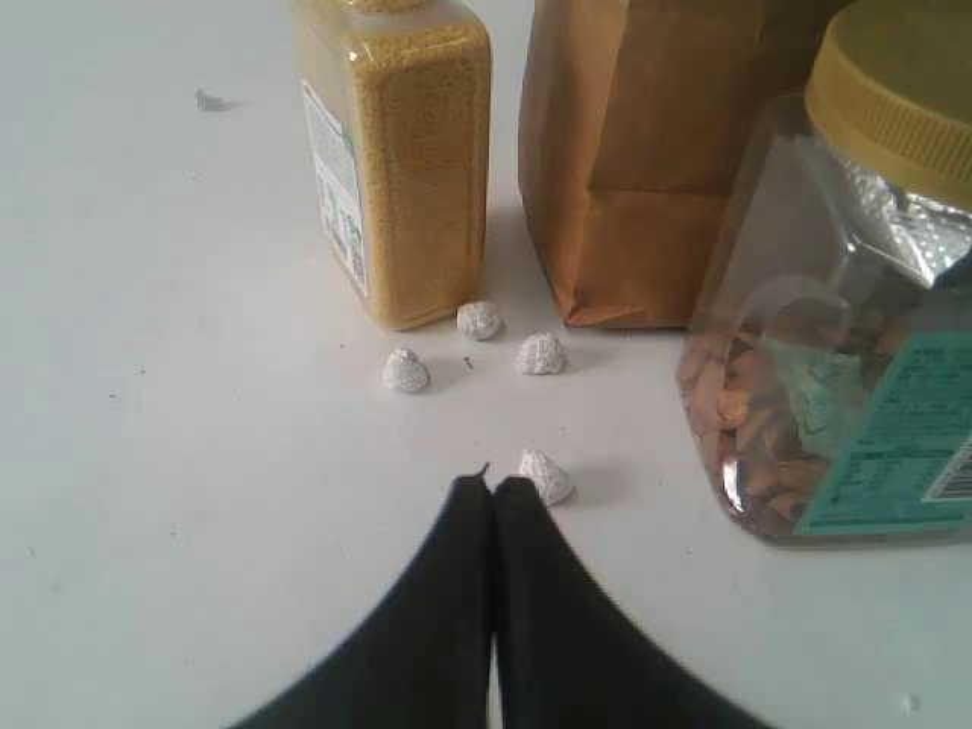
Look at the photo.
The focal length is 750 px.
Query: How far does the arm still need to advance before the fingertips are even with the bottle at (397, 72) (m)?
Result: Still 0.164 m.
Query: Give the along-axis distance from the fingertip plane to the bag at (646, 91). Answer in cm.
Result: 16.2 cm from the fingertips.
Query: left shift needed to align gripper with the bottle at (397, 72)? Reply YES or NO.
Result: YES
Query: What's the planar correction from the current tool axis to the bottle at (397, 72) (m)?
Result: Move the gripper 0.031 m to the left and 0.065 m up.
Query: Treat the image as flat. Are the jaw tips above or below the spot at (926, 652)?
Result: The jaw tips appear above the spot at (926, 652) in the image.
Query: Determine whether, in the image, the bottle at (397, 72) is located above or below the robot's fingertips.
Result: The bottle at (397, 72) appears above the robot's fingertips in the image.
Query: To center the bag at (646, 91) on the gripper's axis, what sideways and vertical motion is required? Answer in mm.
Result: The alignment correction needed for the bag at (646, 91) in the gripper frame is 52 mm to the right and 58 mm up.
